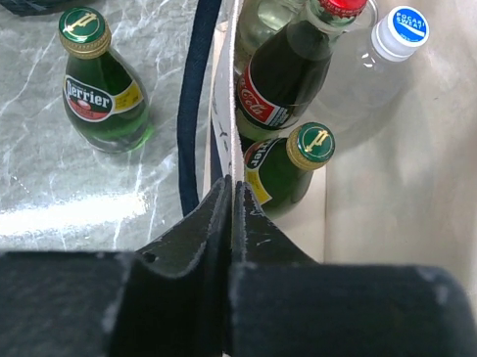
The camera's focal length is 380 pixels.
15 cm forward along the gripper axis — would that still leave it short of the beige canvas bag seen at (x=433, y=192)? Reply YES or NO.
NO

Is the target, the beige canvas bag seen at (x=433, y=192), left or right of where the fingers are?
Relative to the end effector, the beige canvas bag seen at (x=433, y=192) falls on the right.

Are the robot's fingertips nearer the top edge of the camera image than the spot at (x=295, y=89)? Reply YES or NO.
NO.

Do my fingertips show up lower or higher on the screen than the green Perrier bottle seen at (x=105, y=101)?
In the picture, the fingertips appear lower than the green Perrier bottle seen at (x=105, y=101).

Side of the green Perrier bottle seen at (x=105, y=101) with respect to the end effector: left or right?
Aligning the TCP with the green Perrier bottle seen at (x=105, y=101) requires a shift to the left.

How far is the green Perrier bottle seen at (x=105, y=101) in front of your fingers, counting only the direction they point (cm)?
The approach depth from the fingertips to the green Perrier bottle seen at (x=105, y=101) is about 11.5 cm.

